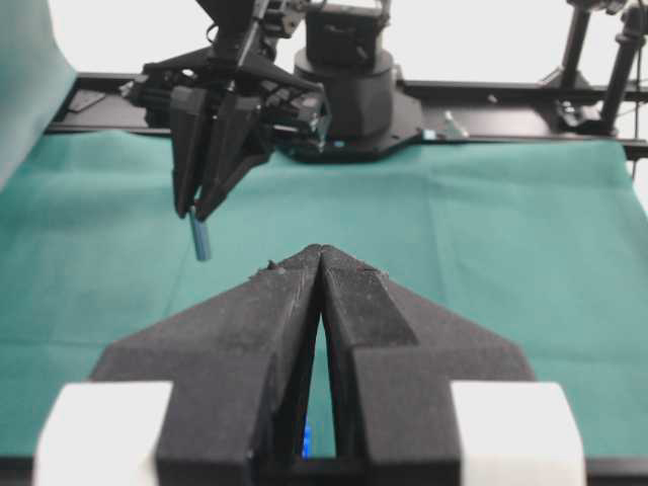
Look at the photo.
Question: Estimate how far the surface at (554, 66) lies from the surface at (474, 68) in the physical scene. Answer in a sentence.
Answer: A straight line from the surface at (474, 68) to the surface at (554, 66) would be 11.4 cm long.

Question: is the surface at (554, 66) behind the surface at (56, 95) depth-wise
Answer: yes

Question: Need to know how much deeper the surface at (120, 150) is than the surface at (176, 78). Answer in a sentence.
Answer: The difference in camera distance, the surface at (120, 150) minus the surface at (176, 78), is 29.7 cm.

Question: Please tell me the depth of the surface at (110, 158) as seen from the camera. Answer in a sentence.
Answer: In camera coordinates, the surface at (110, 158) has a depth of 71.4 cm.

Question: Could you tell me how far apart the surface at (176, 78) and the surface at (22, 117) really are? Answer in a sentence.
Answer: The estimated distance from the surface at (22, 117) to the surface at (176, 78) is 36.9 cm.

